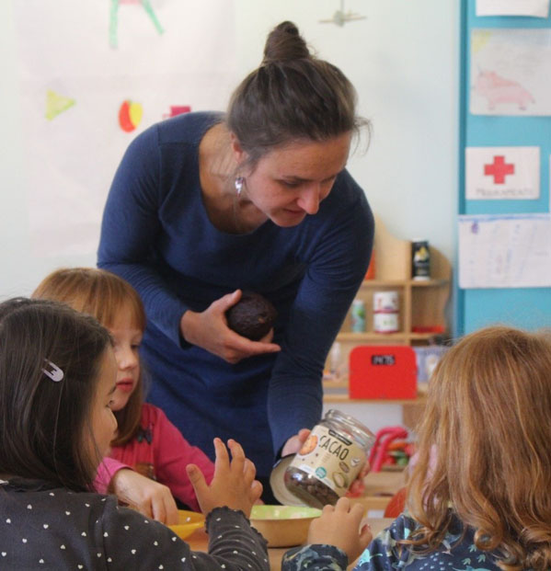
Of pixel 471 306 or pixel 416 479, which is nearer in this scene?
pixel 416 479

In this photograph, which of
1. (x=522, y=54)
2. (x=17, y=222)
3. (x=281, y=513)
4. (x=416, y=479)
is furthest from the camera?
(x=17, y=222)

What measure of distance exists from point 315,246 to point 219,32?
6.37ft

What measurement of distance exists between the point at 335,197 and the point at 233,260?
0.70 feet

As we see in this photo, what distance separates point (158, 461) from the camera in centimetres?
146

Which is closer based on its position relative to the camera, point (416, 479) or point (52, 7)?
point (416, 479)

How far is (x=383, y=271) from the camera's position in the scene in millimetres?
3295

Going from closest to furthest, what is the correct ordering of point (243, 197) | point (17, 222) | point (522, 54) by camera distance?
point (243, 197)
point (522, 54)
point (17, 222)

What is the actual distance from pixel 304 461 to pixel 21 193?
2.51m

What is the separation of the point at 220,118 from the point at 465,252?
163 cm

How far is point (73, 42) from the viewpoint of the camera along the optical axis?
3211 mm

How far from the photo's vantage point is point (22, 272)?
3318 mm

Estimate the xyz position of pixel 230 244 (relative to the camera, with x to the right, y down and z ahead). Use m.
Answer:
(-0.08, -0.07, 1.46)

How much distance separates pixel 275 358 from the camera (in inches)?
61.2

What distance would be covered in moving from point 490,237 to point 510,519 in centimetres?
207

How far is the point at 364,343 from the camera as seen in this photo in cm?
330

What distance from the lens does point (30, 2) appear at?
3219mm

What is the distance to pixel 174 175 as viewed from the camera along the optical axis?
1.42 m

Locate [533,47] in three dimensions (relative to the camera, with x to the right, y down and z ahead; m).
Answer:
(0.82, -0.76, 2.80)

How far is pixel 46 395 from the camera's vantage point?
2.60 feet

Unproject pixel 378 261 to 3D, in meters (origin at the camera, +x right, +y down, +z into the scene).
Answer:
(0.39, -0.09, 3.30)

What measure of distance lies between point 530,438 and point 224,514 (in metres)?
0.35

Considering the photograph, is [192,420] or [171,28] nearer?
[192,420]
